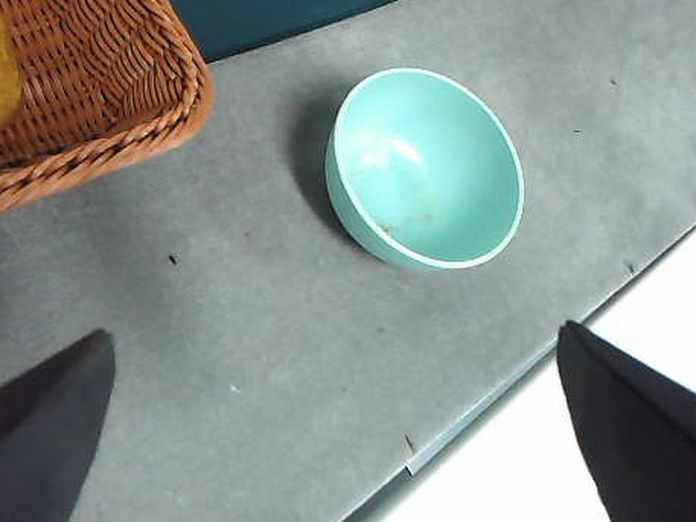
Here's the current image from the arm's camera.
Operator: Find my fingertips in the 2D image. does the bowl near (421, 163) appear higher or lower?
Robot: higher
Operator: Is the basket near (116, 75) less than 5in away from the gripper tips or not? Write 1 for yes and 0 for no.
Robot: 0
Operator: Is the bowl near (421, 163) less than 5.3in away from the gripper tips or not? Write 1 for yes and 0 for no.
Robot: 0
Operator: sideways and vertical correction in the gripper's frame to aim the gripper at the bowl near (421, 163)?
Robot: 2.0in right / 3.0in down
